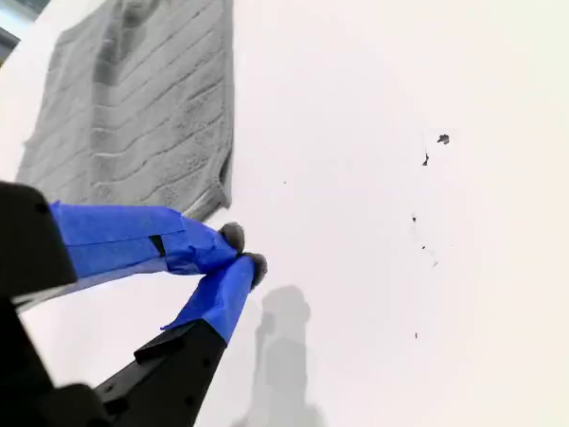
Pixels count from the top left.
**Looking at this photo, what's the depth of the spot at pixel (303,53)?
A) 0.21 m
B) 0.11 m**
A) 0.21 m

**Where along the depth axis is the spot at pixel (258,230), counting from the camera?
A) 0.35 m
B) 0.19 m
C) 0.10 m
D) 0.67 m**
B) 0.19 m

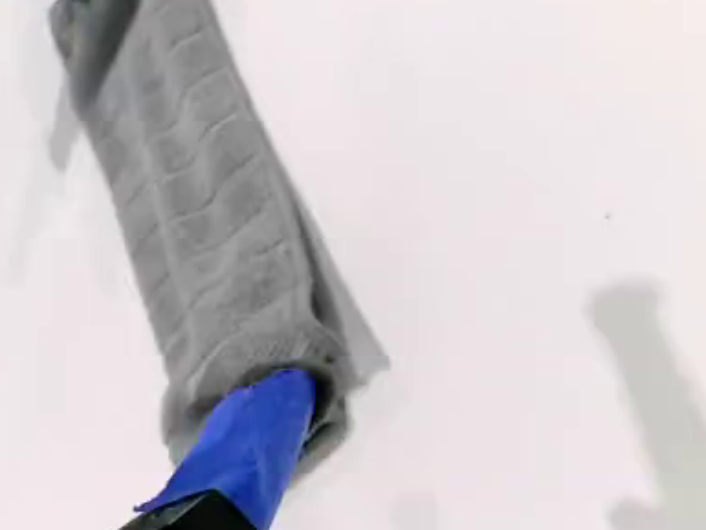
**Looking at this photo, what's the depth of the spot at pixel (426,85)?
A) 0.28 m
B) 0.56 m**
A) 0.28 m

**Where along the depth axis is the spot at pixel (681,110), counting from the camera?
A) 0.20 m
B) 0.86 m
C) 1.77 m
D) 0.42 m**
A) 0.20 m

